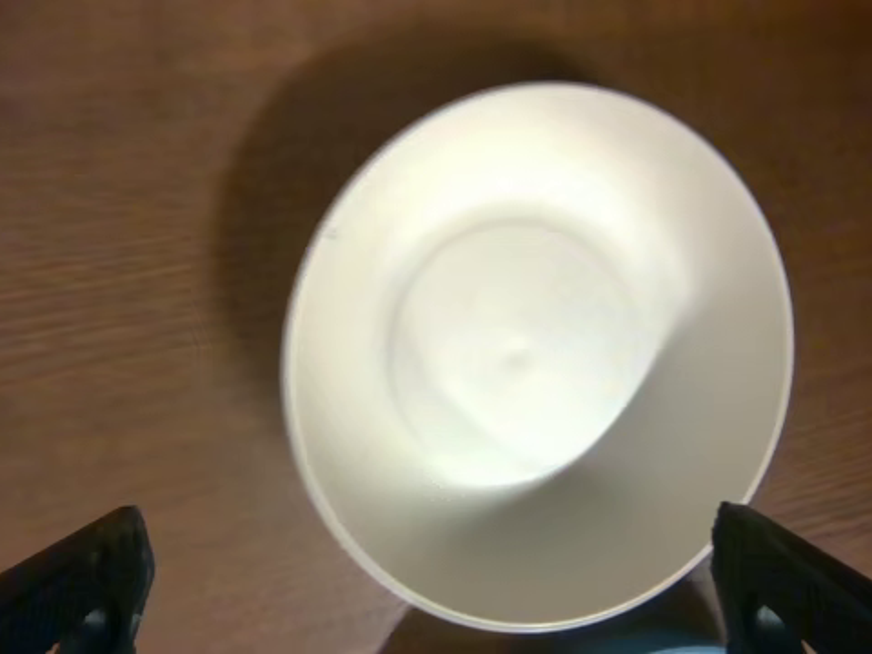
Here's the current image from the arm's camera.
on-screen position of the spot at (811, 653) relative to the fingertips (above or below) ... below
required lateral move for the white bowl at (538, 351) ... right
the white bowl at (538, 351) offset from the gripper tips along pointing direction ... 6 in
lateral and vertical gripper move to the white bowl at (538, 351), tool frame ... right: 2 in, then down: 2 in
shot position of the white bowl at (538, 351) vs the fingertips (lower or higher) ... higher
